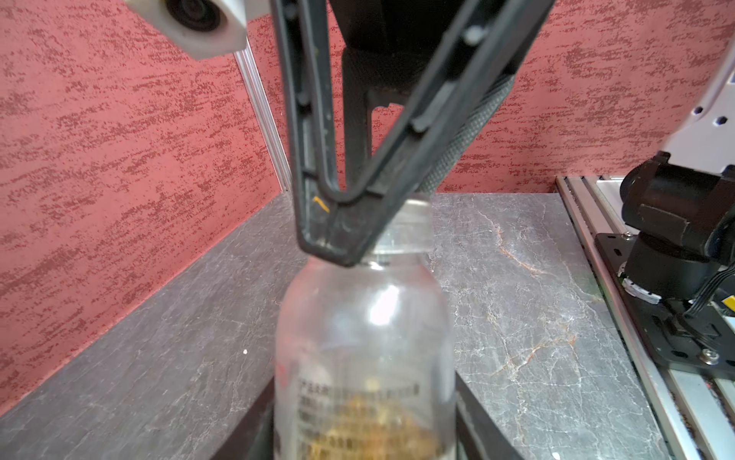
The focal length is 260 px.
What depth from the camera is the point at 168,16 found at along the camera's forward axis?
10.1 cm

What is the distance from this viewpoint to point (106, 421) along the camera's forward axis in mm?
307

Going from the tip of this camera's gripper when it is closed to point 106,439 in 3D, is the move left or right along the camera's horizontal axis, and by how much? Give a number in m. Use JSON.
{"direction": "left", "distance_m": 0.288}

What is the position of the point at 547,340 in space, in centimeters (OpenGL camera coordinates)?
(20.3, -11.7, -28.8)

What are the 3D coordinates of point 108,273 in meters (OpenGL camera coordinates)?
(-0.448, -0.073, -0.451)

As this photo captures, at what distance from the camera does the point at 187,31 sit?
10.7 centimetres

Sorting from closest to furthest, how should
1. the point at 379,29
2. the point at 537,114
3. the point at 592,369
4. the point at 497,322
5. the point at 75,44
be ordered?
the point at 379,29 < the point at 592,369 < the point at 497,322 < the point at 75,44 < the point at 537,114

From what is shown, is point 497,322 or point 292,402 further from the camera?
point 497,322

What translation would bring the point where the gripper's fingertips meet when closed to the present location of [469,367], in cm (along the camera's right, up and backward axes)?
(11.4, -9.0, -18.6)

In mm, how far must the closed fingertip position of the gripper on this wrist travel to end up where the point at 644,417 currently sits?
290

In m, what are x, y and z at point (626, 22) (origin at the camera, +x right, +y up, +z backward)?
(0.423, 0.311, -0.417)

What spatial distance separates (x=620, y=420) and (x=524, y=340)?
8.8cm

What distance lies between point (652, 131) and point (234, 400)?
2.574ft

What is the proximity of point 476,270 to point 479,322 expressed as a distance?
0.090 meters

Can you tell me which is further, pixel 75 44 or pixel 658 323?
pixel 75 44

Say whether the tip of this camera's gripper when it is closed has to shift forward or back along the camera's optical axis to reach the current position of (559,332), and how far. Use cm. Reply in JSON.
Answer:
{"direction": "forward", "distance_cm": 19.9}

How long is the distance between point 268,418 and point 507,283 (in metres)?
0.370

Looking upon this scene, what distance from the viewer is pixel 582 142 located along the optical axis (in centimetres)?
51.8

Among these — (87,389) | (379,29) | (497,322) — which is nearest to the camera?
(379,29)

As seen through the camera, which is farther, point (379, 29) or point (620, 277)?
point (620, 277)

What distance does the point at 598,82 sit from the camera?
1.525 feet

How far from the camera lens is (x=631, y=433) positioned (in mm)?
215

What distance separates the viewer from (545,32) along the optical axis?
455 millimetres

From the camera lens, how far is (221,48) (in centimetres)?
11.7

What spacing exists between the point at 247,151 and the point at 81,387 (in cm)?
54.1

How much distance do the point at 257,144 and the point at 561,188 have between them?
75.7 cm

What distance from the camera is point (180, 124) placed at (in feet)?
1.794
